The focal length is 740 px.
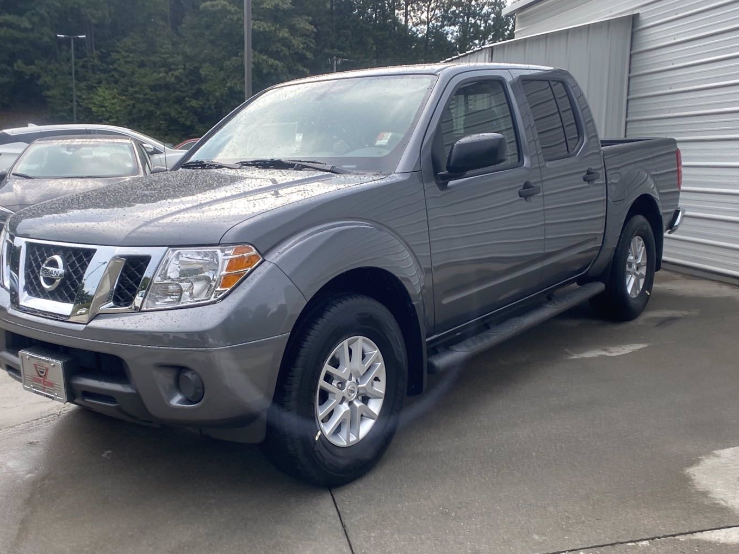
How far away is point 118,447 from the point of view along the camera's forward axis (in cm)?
374

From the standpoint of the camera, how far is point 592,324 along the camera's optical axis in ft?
19.6

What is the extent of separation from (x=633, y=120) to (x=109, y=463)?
771 centimetres

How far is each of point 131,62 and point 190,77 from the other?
5011mm

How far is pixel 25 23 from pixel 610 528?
50902 millimetres

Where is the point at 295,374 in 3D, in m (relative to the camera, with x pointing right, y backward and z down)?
(-0.29, -2.90, 0.38)

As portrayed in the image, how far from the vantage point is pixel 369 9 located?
61.8m

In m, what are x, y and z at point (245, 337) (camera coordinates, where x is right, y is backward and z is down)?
(-0.46, -2.72, 0.22)

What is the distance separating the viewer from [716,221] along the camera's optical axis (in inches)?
309

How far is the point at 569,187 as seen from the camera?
4.80m

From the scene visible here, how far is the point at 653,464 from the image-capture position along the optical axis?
3.49 m

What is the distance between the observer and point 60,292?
2.99 m

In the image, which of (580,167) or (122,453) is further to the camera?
(580,167)

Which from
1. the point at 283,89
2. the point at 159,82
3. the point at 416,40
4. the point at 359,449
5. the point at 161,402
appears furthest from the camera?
the point at 416,40

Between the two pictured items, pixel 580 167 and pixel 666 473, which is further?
pixel 580 167

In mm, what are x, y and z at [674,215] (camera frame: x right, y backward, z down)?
(2546, -6262, -518)

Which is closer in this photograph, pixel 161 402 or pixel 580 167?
pixel 161 402

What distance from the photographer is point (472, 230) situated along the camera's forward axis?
12.9 ft

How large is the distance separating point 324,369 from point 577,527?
118cm

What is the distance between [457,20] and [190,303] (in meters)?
66.2

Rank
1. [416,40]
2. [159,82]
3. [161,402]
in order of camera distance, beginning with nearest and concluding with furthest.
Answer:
[161,402]
[159,82]
[416,40]

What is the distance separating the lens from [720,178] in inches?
306

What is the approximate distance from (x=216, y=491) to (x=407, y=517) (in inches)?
34.4
